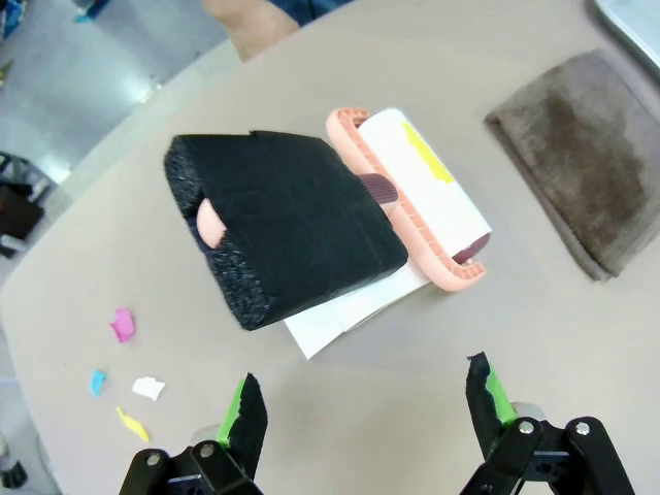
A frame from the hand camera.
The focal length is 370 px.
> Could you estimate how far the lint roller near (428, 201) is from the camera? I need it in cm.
20.6 centimetres
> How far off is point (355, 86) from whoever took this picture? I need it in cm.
28.6 centimetres
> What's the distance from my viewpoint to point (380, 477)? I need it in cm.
24.2 centimetres
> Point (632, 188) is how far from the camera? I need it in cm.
23.1 centimetres
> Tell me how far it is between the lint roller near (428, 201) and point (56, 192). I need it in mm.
1728 millimetres
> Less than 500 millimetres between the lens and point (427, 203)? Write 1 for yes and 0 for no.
1
